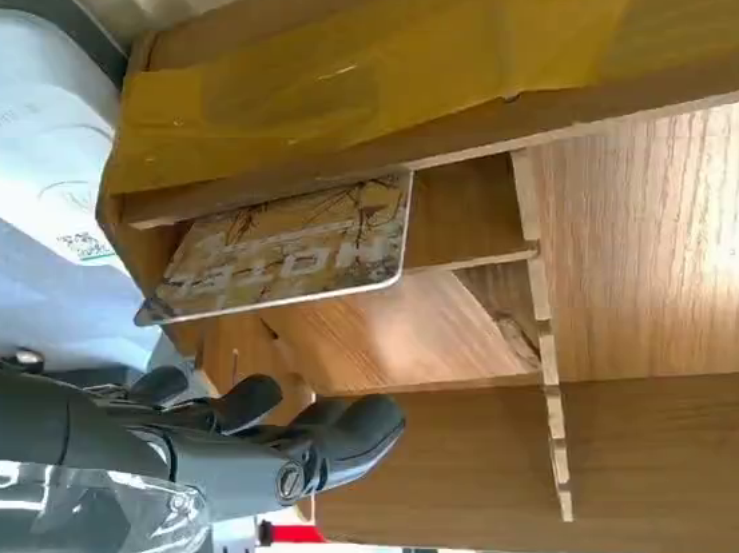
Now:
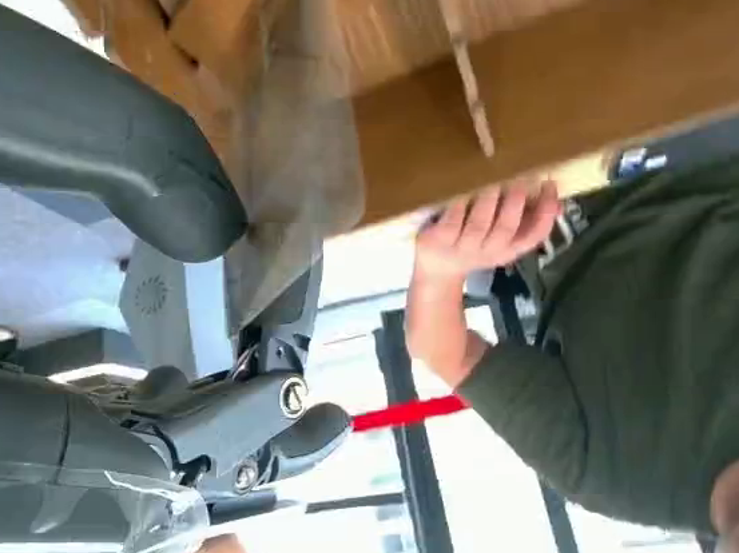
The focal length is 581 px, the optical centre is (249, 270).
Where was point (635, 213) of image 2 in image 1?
hidden
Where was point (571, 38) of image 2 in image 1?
[676, 399]
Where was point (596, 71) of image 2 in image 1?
[701, 450]
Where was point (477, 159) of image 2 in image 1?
[546, 511]
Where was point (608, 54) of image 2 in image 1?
[719, 434]
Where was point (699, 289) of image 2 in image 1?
out of view
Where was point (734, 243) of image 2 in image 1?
out of view
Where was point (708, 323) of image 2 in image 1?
out of view
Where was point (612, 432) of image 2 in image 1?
out of view
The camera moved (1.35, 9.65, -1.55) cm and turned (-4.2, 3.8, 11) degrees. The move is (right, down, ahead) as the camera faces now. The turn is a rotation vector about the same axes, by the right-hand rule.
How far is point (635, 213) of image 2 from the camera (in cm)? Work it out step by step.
In image 1: hidden, so can't triangulate
Depth by eye ≈ 73.2 cm
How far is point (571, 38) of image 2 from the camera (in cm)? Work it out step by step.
In image 1: (676, 399)
Lens distortion: small
With the camera's turn undone = (676, 399) rotated by (4.2, -3.8, -11) degrees = (628, 275)
Disparity in y = 275 - 38 = 237 px
Pixels from centre = 275 - 270 = 5 px
Depth = (focal length × move down - pixels from centre × move ahead) / disparity = (581 × 9.65 - 5 × (-1.55)) / 237 = (5606.65 - (-7.75)) / 237 = 5614.4 / 237 = 23.7 cm
